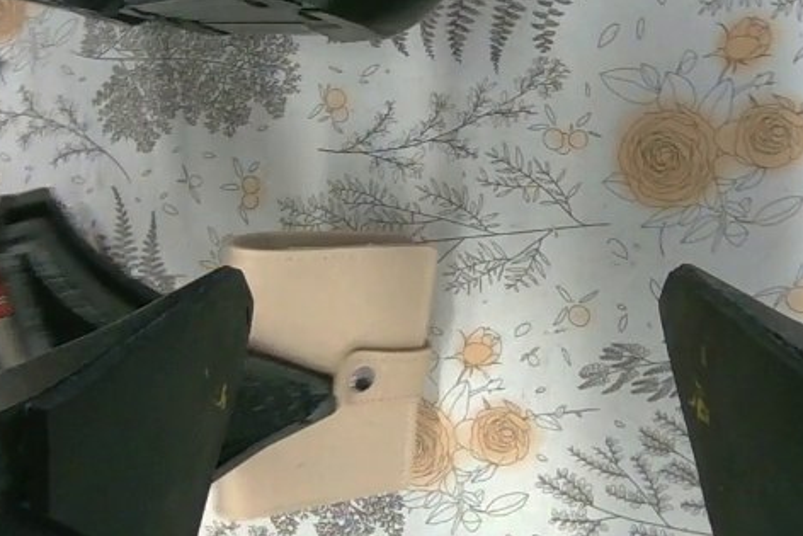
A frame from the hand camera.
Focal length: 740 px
The beige wallet located at [342, 285] sits on which side of the fingers, left or right?
Left
What is the projected distance from the fingertips to the beige wallet located at [342, 285] along the approach direction, in centimetres?
6.3 cm
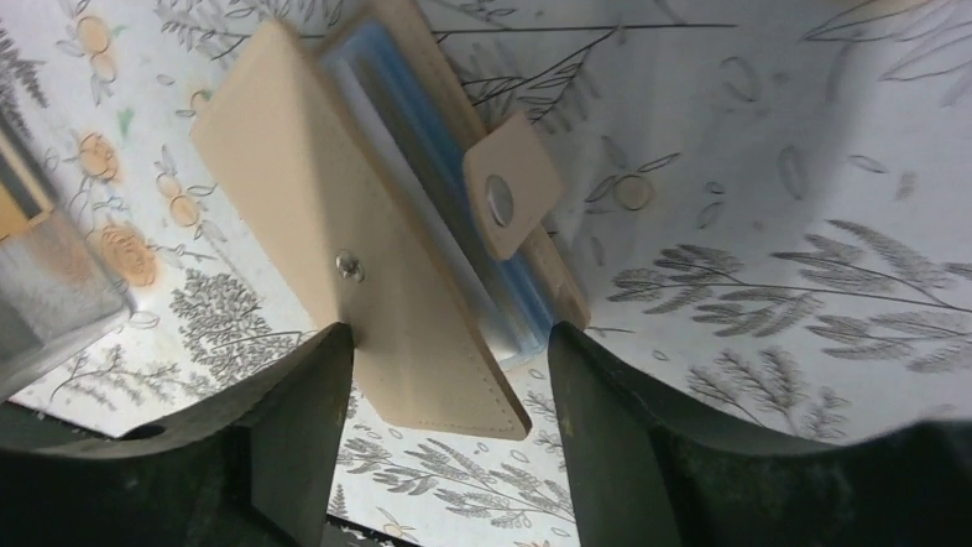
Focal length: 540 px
The tan wallet located at [322, 204] sits on which side of the fingers, left or right?
Left
What is the projected distance from the fingertips to the tan wallet located at [322, 204] along the approach direction, in centimetres?
0.7 cm
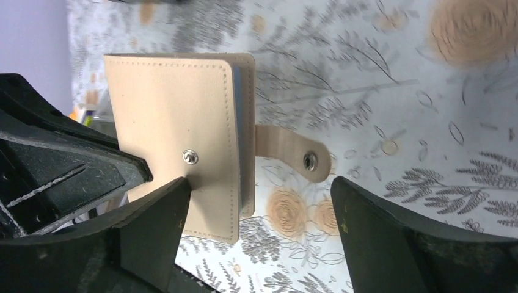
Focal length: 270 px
The tan wallet located at [182, 96] sits on which side of the fingers, left or right?
Left
What is the projected distance from the fingertips to the tan wallet located at [182, 96] along the approach direction, in centimetres?
2.2 cm
